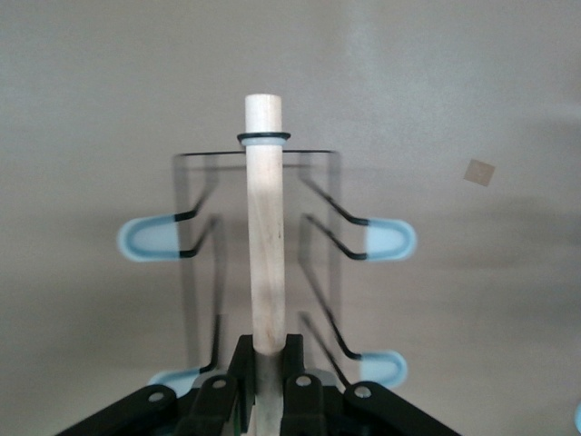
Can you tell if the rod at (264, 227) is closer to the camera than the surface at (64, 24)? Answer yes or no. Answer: Yes
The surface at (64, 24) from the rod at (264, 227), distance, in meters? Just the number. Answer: 0.368
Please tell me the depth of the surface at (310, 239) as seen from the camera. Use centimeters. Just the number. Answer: 39.6
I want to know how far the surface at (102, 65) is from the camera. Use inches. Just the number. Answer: 14.1
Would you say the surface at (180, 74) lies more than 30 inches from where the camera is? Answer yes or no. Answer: No
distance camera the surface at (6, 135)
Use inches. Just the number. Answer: 14.5
